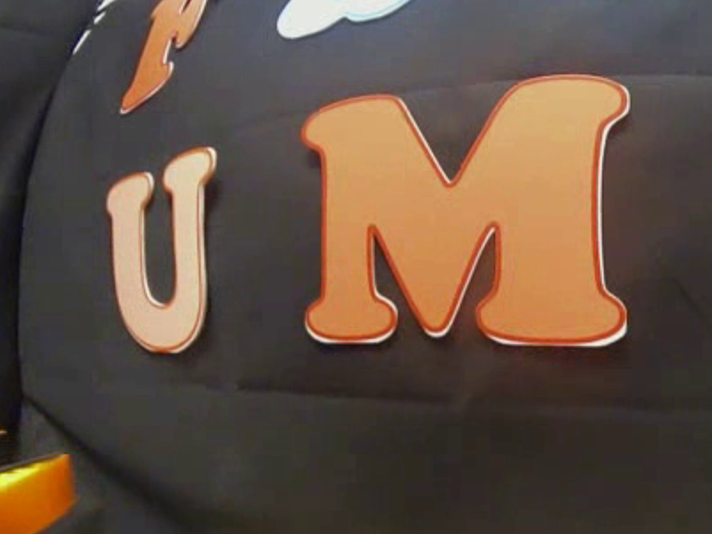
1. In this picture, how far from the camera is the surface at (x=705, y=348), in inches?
That's 17.8 inches.
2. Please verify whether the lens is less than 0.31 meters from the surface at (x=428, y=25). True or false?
false
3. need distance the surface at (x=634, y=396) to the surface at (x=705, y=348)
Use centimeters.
Around 9.0 centimeters, point to point.
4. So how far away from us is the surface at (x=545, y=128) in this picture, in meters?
Maybe 0.512 meters.
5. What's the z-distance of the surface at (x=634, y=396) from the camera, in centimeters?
Around 48.9 centimeters.
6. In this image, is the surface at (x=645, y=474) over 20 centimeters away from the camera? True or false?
true
